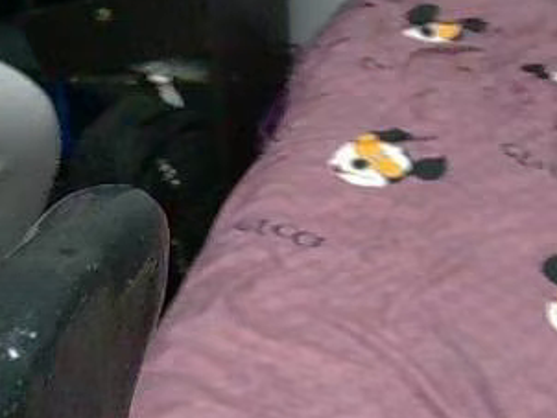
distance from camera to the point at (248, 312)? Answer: 65.1 centimetres
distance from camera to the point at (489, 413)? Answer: 53.1 centimetres
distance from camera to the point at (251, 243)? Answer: 74.0 centimetres
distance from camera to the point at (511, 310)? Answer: 62.5 centimetres
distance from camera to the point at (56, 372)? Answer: 6.8 centimetres
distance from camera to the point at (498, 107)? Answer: 92.1 centimetres
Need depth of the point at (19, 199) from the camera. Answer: 88.4 centimetres
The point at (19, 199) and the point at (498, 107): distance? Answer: 58.1 centimetres
